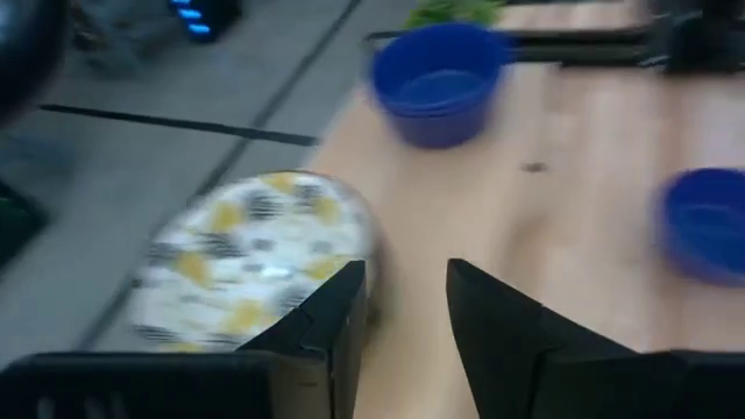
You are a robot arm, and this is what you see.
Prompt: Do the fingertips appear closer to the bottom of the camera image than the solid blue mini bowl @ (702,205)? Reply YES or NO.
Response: YES

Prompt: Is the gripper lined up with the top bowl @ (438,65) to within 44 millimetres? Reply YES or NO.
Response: NO

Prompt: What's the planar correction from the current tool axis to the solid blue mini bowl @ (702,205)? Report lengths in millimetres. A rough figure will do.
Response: 330 millimetres right; 69 millimetres down

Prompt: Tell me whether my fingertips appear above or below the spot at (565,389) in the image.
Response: above

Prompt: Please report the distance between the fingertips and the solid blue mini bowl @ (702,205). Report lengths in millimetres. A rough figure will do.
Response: roughly 434 millimetres

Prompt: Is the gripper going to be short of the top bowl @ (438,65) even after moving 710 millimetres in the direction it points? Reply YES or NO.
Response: NO

